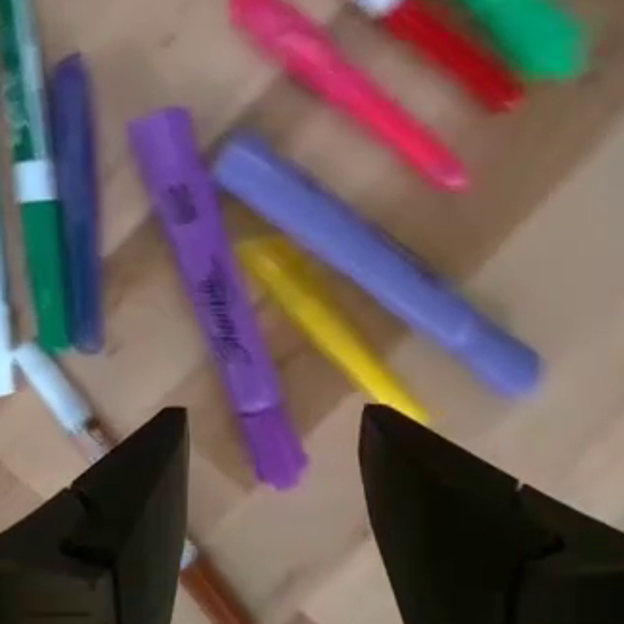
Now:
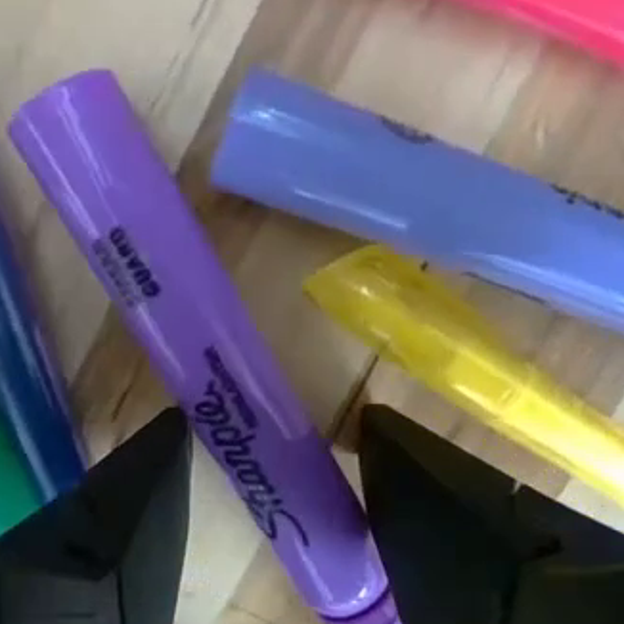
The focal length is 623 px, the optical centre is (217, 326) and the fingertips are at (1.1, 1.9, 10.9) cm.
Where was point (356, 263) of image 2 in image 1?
[265, 244]
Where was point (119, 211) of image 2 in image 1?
[176, 178]
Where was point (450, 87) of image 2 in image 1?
[347, 161]
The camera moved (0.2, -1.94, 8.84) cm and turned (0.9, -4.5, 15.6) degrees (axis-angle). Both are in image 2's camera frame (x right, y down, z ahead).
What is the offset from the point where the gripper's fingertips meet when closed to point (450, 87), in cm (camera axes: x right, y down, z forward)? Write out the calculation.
Match in image 1: (347, 161)
Lens distortion: small
Corrected for the turn = (347, 161) rotated by (-0.9, 4.5, -15.6) degrees = (349, 133)
Shift in x = 349 - 450 = -101 px
Pixels from centre = 349 - 217 = 132 px
Depth = (focal length * move right - pixels from centre * move ahead) / shift = (623 * 0.2 - 132 * 8.84) / (-101) = (124.6 - 1166.88) / (-101) = -1042.28 / (-101) = 10.3 cm
Right of the camera = (x - centre x) * depth / focal length = (450 - 217) * 10.3 / 623 = 3.9 cm
Down from the camera = (y - centre y) * depth / focal length = (87 - 326) * 10.3 / 623 = -4.0 cm
From the fingertips = (right, down, depth) - fingertips = (3.9, -4.0, 10.3) - (1.1, 1.9, 10.9) = (2.8, -5.9, -0.6) cm
Between the fingers? no
